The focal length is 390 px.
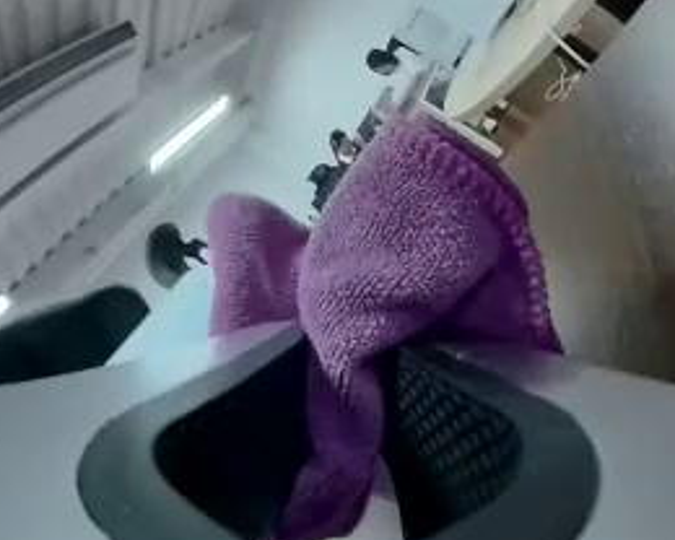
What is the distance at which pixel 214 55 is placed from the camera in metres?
3.31

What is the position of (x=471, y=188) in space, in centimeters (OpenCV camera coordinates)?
(2.8, -1.6, 7.9)

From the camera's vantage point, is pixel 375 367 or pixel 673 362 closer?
pixel 375 367

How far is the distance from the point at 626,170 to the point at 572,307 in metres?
0.09

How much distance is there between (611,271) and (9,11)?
2.61 m

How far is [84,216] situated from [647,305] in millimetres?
4444

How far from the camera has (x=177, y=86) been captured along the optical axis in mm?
3094

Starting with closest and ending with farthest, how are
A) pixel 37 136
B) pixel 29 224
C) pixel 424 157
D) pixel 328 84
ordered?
pixel 424 157
pixel 37 136
pixel 29 224
pixel 328 84

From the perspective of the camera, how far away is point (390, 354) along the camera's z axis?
0.09 metres

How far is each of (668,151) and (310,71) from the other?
4226 millimetres

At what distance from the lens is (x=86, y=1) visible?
183.5cm

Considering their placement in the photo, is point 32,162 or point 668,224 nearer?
point 668,224

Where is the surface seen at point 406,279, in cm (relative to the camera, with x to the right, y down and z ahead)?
(1.4, 0.2, 8.4)

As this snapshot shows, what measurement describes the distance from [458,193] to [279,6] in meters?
4.20

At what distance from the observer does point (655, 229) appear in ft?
0.54

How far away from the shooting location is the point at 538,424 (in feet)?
0.25

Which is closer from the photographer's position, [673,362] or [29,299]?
[673,362]

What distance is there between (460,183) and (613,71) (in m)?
0.27

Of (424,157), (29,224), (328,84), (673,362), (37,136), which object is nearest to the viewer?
(424,157)

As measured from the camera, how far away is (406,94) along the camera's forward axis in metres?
2.46

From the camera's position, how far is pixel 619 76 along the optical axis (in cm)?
22.7

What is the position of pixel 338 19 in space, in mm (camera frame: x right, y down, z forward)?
(8, -2384, 3249)

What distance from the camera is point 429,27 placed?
1085 mm
